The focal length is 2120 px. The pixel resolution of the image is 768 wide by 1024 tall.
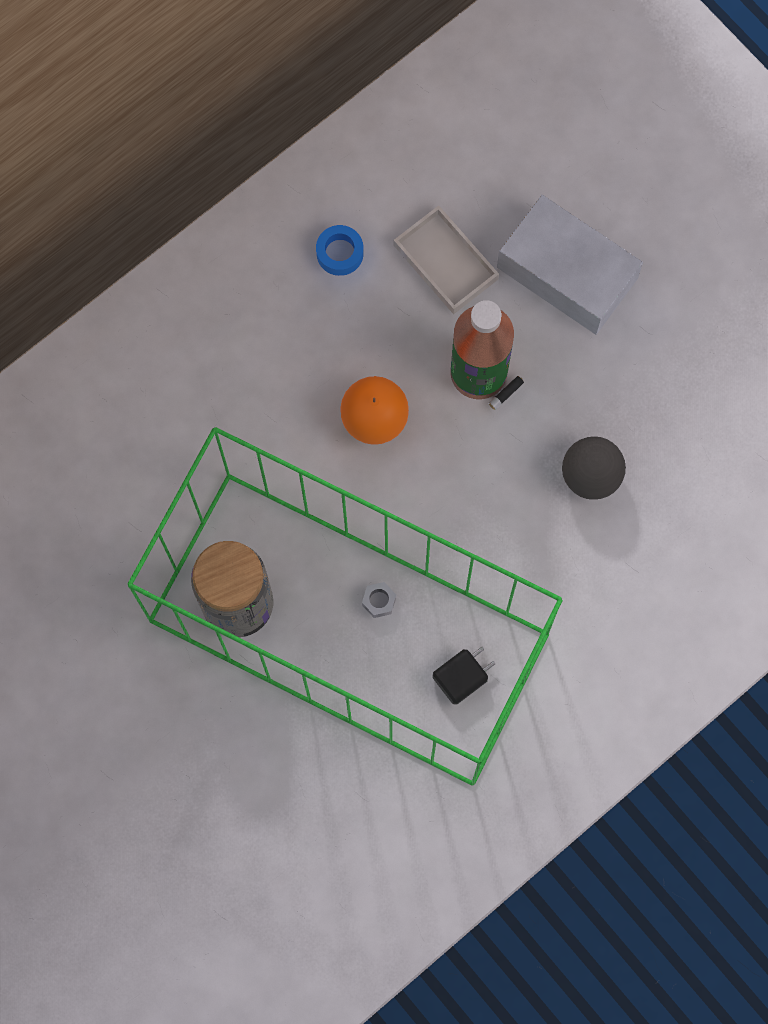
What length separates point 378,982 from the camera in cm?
213.9

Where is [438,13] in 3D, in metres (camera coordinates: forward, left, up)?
(2.749, -0.071, 0.647)

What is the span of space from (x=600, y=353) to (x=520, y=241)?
0.150 metres

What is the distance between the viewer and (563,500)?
7.404ft

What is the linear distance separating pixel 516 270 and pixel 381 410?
225 millimetres

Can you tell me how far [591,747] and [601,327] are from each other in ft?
1.499

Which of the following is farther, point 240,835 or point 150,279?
point 150,279

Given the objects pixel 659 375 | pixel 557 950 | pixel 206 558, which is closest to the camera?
pixel 206 558

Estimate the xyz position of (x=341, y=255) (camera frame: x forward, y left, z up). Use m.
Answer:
(2.323, 0.047, 0.281)

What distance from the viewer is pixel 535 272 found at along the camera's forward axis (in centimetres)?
226.2

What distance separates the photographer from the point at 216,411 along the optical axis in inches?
89.83

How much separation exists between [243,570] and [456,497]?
28.2cm

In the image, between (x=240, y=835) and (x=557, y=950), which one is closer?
(x=240, y=835)

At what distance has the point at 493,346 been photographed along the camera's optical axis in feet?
7.020

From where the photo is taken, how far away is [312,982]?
2.139m

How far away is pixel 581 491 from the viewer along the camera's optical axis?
2213 millimetres

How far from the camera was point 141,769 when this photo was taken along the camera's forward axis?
2191 mm

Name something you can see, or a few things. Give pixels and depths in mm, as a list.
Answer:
- battery (506,392): 2274 mm
- ball (593,468): 2197 mm
